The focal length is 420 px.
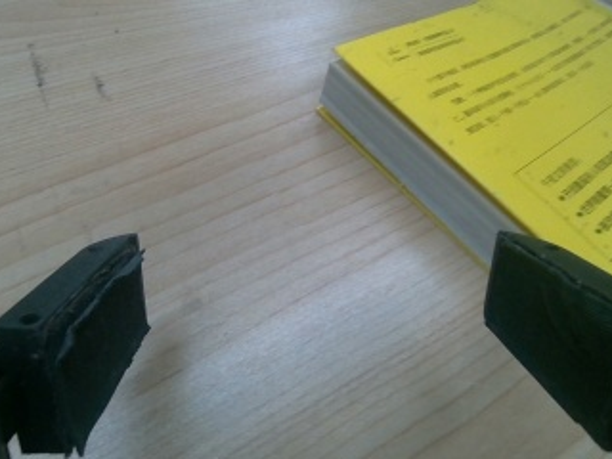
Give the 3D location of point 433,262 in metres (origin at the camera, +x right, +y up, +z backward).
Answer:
(0.040, -0.011, -0.136)

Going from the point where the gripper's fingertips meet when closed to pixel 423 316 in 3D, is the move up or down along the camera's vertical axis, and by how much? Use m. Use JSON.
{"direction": "down", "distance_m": 0.018}

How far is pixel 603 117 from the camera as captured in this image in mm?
153

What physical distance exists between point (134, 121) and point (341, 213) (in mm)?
85

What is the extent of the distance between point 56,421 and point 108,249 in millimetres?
32

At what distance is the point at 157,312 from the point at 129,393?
22 mm

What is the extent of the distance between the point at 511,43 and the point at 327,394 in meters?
0.15

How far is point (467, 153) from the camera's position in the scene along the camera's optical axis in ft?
0.42

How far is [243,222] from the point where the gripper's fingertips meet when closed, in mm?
31

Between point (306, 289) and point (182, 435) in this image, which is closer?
point (182, 435)

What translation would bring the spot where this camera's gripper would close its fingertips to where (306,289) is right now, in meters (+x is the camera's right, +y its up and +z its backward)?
(0.000, -0.011, -0.012)

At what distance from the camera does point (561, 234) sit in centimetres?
12.0

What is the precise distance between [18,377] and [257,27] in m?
0.18

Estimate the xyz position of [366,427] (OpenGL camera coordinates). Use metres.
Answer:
(0.015, -0.051, -0.108)

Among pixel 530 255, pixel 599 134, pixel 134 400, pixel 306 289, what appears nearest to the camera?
pixel 530 255

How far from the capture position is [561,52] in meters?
0.17

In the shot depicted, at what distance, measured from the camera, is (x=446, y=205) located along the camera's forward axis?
0.14m

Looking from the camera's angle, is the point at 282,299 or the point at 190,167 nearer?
the point at 282,299

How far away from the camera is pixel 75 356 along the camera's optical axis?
0.06 m

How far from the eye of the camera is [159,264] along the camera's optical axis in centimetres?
12.4

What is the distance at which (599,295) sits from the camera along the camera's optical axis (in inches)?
2.71

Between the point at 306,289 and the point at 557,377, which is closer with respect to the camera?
the point at 557,377

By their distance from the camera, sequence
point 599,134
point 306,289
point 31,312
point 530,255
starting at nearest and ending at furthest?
point 31,312, point 530,255, point 306,289, point 599,134

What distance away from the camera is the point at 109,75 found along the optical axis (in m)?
0.16

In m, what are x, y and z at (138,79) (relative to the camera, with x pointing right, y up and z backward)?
(-0.068, 0.061, -0.164)

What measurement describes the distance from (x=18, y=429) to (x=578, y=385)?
9.0cm

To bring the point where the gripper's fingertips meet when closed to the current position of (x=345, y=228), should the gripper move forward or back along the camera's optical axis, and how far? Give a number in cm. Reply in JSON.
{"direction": "forward", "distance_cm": 2.5}
